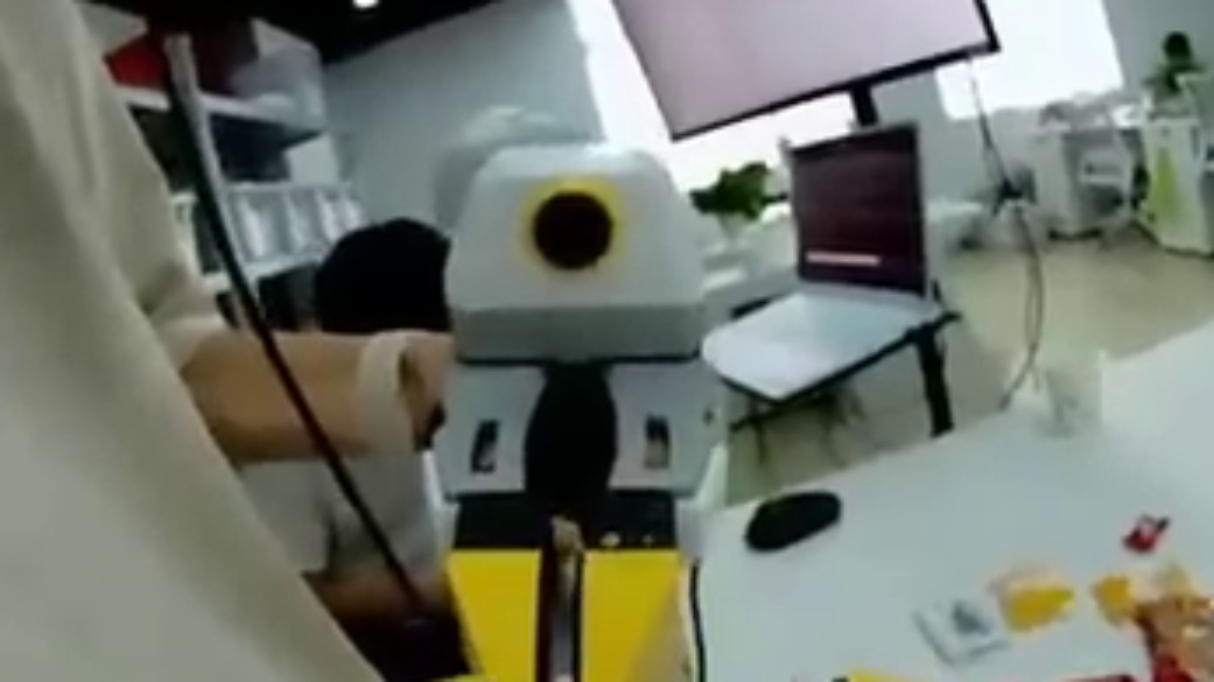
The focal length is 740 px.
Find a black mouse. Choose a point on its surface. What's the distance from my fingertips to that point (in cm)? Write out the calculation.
Where the fingertips would meet: at (728, 641), depth ≈ 12.8 cm
Black mouse: at (788, 519), depth ≈ 71.3 cm
Forward = object depth - fingertip depth = 71.3 - 12.8 = 58.5 cm
Right of the fingertips ≈ 11.0 cm
Down from the fingertips ≈ 12.3 cm
Straight-line distance = √(forward² + right² + down²) = √(58.5² + 11.0² + 12.3²) = 60.8 cm
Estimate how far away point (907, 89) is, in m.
4.797
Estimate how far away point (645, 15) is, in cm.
107.4
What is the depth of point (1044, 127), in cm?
428.9
